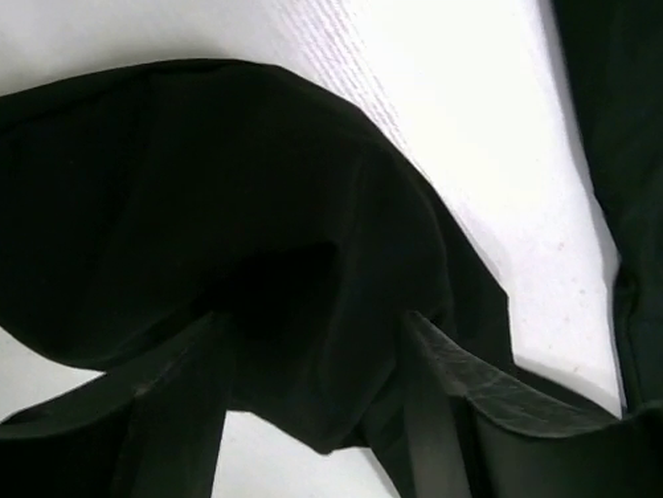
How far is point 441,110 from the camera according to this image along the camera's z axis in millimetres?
222

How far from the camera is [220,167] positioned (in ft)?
0.609

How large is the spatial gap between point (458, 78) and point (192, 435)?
17.7 centimetres

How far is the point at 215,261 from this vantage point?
0.640ft

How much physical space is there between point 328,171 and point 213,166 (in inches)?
1.63

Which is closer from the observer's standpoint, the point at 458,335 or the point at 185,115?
the point at 185,115

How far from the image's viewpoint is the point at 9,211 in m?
0.178

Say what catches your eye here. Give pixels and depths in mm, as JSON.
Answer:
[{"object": "trousers", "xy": [171, 201], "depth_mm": 188}]

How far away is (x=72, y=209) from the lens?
0.184m

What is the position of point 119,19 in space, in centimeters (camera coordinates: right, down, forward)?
(-6.8, -7.4, 16.7)

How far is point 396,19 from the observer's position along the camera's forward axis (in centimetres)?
19.9

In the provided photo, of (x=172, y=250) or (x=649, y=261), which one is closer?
(x=172, y=250)

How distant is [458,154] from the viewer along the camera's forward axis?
0.771 feet

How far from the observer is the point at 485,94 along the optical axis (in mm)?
227

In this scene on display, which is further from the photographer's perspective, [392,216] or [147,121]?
[392,216]

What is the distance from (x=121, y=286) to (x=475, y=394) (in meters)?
0.152

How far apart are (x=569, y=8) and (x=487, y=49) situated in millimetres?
39

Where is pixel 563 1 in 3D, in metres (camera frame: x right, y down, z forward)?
(0.096, -0.102, 0.215)
